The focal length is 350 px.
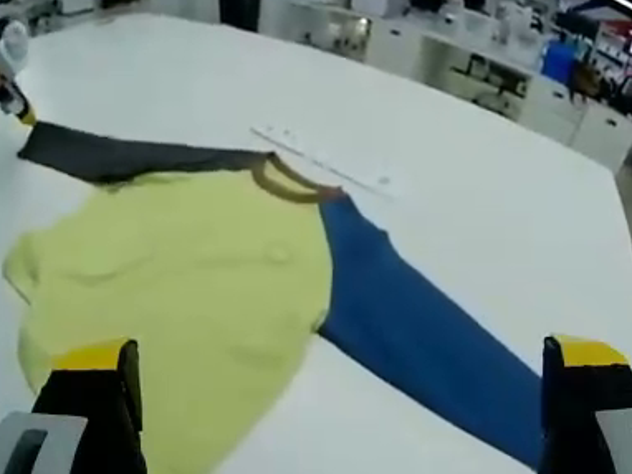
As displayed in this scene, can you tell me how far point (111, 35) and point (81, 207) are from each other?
1182 mm

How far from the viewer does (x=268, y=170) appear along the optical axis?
503 millimetres

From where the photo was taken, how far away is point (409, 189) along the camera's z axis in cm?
52.4

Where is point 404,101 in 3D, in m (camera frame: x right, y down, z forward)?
(0.223, -0.340, 0.817)

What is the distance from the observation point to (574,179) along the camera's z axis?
0.648m

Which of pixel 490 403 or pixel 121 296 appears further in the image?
pixel 121 296

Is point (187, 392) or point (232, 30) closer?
point (187, 392)

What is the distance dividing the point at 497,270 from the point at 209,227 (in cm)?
36.5

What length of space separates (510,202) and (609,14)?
22.640ft

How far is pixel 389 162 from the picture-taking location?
576 mm

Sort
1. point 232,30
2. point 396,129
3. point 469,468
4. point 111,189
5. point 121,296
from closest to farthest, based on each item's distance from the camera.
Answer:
point 469,468
point 121,296
point 111,189
point 396,129
point 232,30

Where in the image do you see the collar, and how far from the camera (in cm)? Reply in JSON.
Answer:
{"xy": [288, 185], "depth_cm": 48.4}

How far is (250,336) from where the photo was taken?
0.310 m

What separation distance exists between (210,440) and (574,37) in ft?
21.458

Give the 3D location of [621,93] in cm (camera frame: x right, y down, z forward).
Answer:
(196.0, -84.9, 146.2)

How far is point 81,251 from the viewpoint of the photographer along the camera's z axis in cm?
34.2

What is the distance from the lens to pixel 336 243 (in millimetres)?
412

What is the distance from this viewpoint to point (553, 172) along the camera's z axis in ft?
2.141
